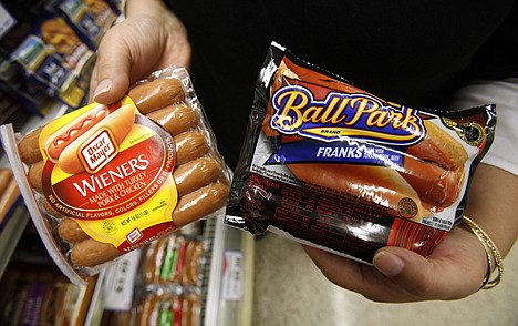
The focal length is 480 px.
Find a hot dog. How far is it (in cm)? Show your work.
Location: (183, 184)
Edges: (60, 235), (219, 164)
Span in pixels = √((219 - 60)² + (235 - 164)²) = 174 px
True span ≈ 13.7 cm
Distance = focal length · true span / span in pixels = 480 · 13.7 / 174 = 37.8 cm
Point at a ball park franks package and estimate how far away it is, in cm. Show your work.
Location: (352, 163)
Edges: (244, 148), (469, 179)
Span in pixels = √((469 - 244)² + (179 - 148)²) = 227 px
True span ≈ 16.1 cm
Distance = focal length · true span / span in pixels = 480 · 16.1 / 227 = 34.0 cm
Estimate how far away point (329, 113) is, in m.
0.336
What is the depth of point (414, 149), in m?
0.333
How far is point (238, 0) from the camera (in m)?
0.365
